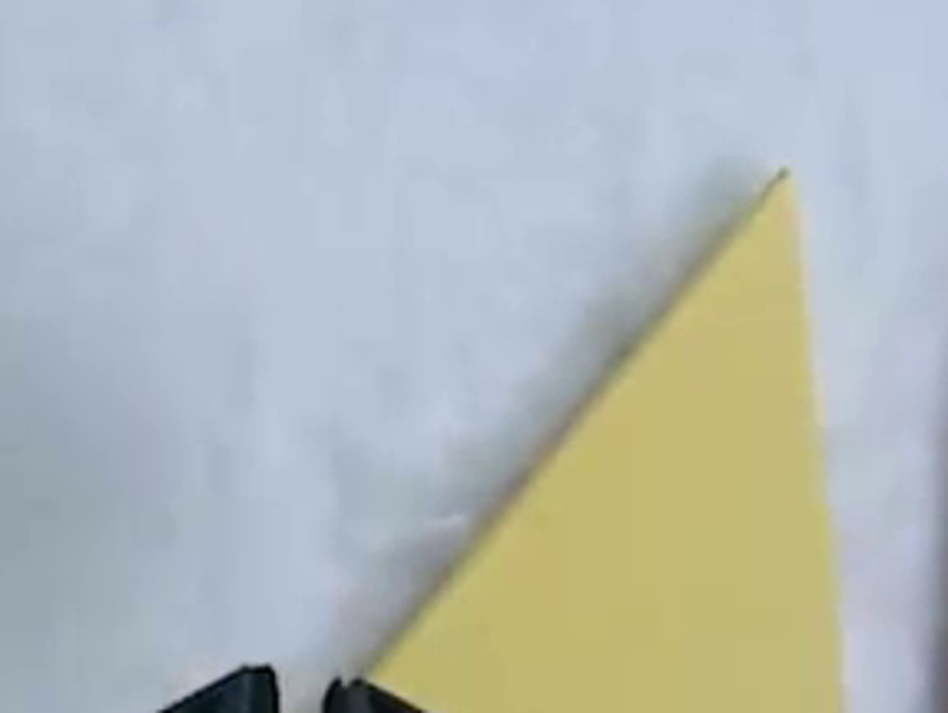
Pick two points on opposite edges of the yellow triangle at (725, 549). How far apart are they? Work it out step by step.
Actual size: about 4.1 cm
Endpoints: (570, 419), (839, 645)
Size in pixels = sqrt((839 - 570)^2 + (645 - 419)^2) = 351 px
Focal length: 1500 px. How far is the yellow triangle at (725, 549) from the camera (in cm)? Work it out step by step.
Depth = focal length * actual size / size in pixels = 1500 * 4.1 / 351 = 17.5 cm
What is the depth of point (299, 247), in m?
0.188
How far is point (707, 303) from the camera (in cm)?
17.6
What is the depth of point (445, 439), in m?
0.186
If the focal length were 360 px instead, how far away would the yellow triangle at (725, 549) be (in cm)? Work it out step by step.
Depth = focal length * actual size / size in pixels = 360 * 4.1 / 351 = 4.2 cm
